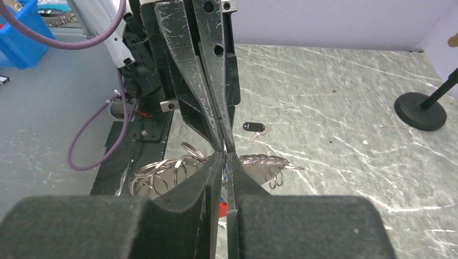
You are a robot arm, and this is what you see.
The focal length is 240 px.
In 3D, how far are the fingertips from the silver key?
About 37.9 cm

